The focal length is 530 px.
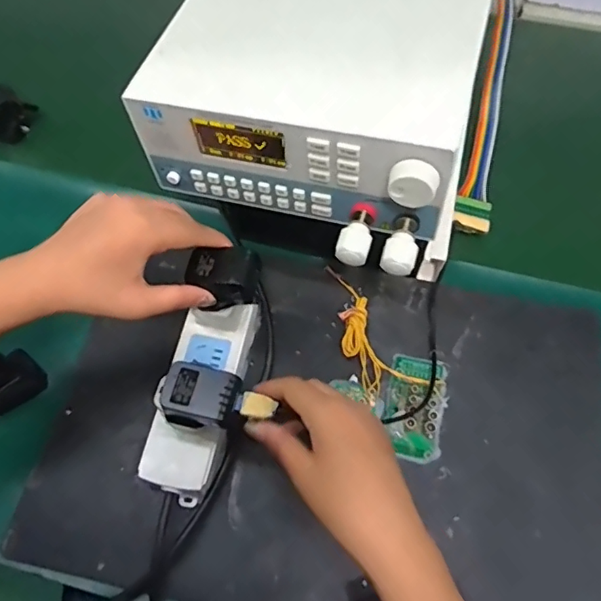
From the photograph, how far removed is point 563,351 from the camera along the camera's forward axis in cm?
45.4

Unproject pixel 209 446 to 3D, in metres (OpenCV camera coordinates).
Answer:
(-0.068, 0.109, 0.398)

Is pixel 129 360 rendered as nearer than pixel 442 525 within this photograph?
No

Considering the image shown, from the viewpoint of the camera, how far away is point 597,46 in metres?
0.692

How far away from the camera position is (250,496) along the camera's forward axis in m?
0.408

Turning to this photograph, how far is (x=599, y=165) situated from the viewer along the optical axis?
702 mm

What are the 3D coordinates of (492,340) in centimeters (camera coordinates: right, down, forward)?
(16.7, 3.5, 46.3)

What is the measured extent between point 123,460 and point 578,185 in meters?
0.652

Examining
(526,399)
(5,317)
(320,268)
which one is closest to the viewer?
(5,317)

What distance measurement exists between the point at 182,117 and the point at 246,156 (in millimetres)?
48

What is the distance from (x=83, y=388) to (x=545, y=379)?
0.386 meters

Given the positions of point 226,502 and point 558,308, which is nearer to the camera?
point 226,502

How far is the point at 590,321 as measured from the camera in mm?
471

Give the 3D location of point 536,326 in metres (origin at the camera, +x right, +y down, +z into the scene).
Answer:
(0.208, 0.023, 0.467)

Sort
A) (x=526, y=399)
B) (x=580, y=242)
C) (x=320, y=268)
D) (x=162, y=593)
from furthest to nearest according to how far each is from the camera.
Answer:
(x=580, y=242), (x=320, y=268), (x=526, y=399), (x=162, y=593)

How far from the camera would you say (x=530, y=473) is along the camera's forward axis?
16.21 inches

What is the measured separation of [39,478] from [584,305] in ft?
1.592

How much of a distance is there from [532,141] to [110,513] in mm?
694

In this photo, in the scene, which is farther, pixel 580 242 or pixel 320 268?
pixel 580 242

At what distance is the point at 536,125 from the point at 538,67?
7.4 cm

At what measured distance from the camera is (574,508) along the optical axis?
400 millimetres

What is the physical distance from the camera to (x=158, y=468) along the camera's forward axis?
389mm

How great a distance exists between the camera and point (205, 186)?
394 mm
